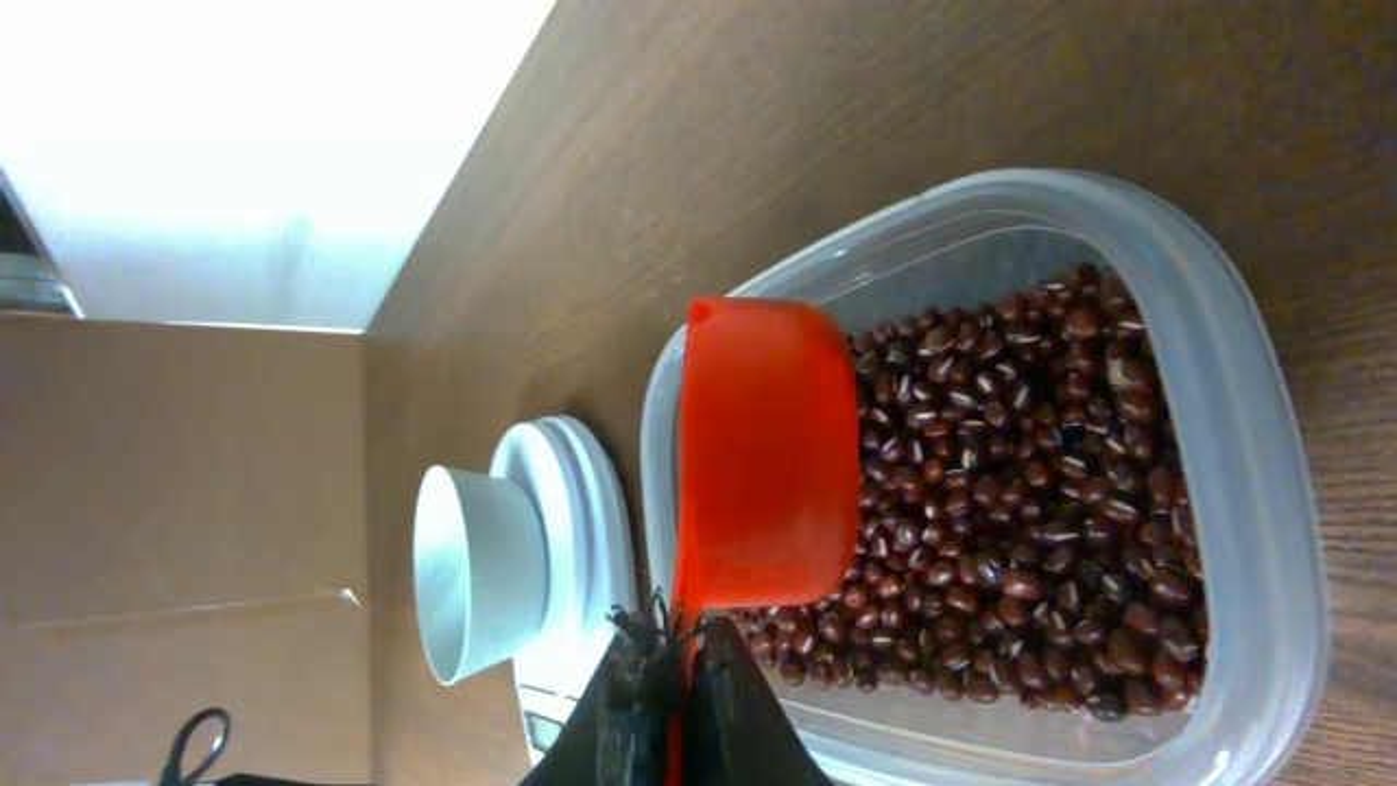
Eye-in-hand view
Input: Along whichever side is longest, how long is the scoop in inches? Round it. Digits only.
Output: 2
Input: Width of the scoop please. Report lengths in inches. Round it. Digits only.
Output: 1
